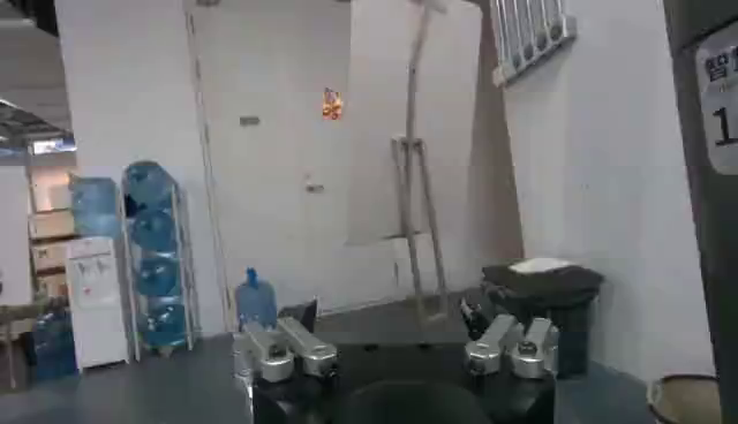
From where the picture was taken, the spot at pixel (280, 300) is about 336.5 cm away.
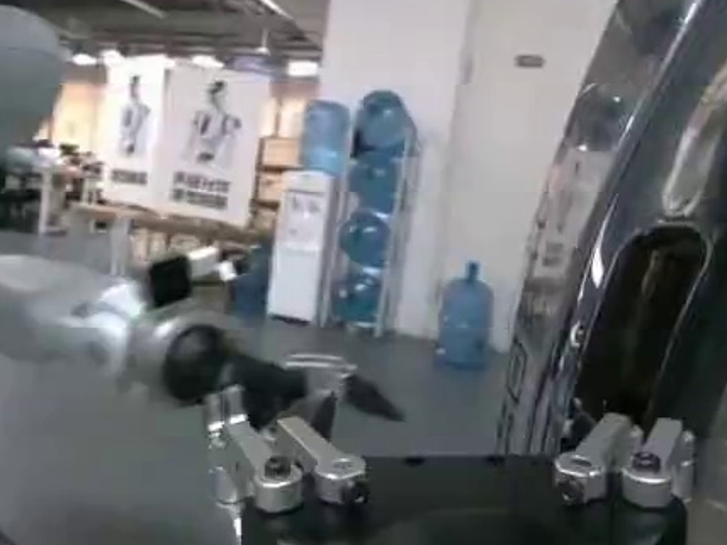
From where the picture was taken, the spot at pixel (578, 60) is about 320.4 cm away.
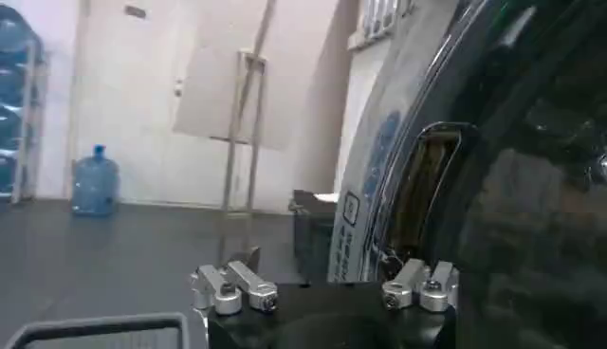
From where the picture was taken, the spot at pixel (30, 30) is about 233.3 cm away.
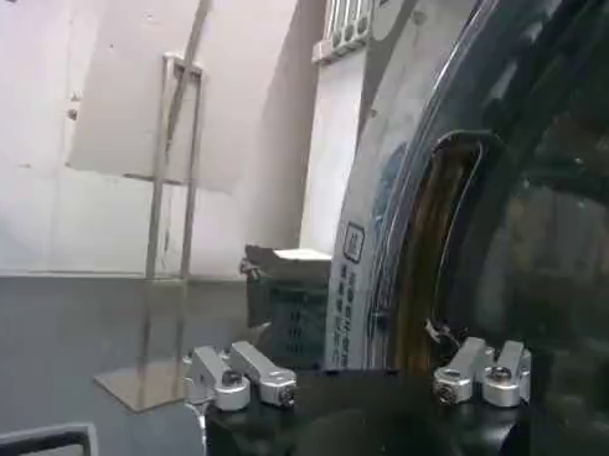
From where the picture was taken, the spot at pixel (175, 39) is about 130.7 cm away.
